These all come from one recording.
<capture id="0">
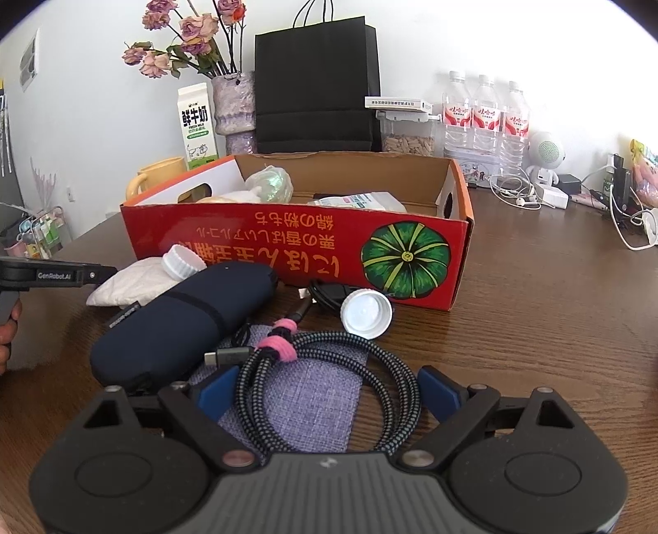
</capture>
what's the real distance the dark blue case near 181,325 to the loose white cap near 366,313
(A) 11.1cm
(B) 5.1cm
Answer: A
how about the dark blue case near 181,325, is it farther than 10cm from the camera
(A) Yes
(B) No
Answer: A
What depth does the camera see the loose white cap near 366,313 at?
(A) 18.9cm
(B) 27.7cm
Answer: A
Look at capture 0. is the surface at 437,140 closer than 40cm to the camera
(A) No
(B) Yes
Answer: A
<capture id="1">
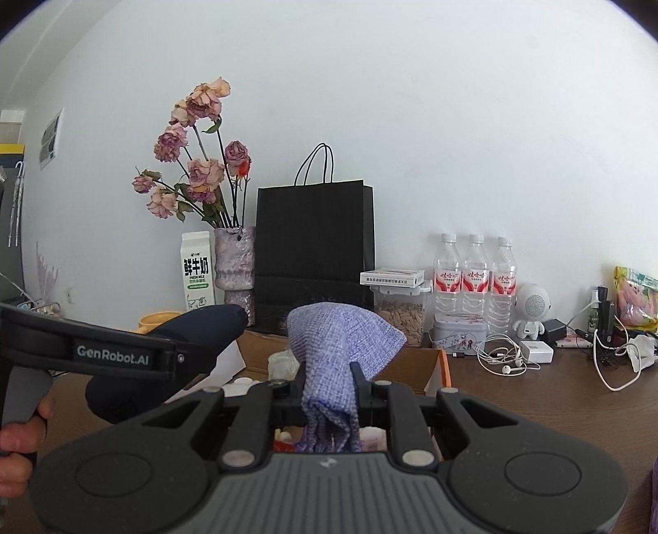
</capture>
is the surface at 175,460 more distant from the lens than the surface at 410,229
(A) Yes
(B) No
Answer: B
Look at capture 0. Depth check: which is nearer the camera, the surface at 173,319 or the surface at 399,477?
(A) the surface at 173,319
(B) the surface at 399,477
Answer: B
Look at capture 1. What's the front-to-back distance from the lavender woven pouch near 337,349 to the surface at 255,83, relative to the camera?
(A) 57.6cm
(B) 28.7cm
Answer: A
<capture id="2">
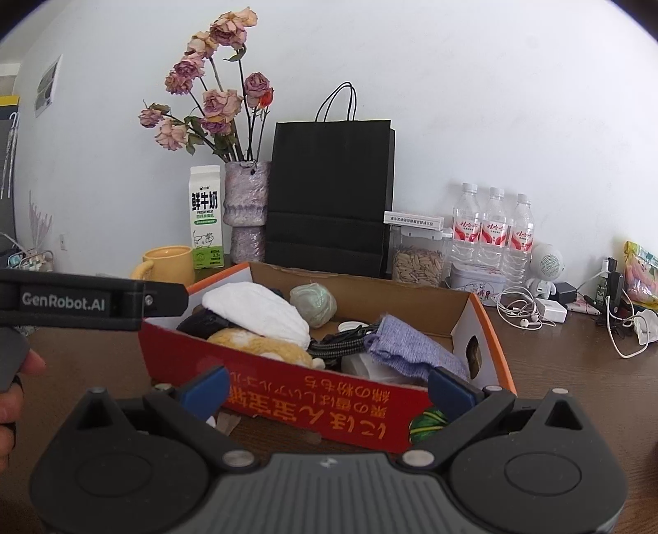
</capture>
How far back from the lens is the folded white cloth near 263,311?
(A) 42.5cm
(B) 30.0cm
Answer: B
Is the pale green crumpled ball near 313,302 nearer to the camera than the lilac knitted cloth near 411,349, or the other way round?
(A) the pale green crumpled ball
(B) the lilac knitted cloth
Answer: B
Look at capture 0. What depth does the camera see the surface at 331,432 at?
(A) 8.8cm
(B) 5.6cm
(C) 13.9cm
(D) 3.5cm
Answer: C
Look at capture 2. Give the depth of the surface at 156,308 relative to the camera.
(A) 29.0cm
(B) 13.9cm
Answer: B
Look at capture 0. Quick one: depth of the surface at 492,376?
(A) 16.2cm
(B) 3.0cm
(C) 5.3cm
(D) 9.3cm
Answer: A
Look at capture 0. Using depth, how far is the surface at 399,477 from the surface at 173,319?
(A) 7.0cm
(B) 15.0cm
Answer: B
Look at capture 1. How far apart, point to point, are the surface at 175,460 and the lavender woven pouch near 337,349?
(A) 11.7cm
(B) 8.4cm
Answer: B
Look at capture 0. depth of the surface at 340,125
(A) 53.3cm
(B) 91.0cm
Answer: A
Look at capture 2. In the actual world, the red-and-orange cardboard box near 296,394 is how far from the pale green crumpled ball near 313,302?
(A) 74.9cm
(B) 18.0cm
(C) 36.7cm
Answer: B
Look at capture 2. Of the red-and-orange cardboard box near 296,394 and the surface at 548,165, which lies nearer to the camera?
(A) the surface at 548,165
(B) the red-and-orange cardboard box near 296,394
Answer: B
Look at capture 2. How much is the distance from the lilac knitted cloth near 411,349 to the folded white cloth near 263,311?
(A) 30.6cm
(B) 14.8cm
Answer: B
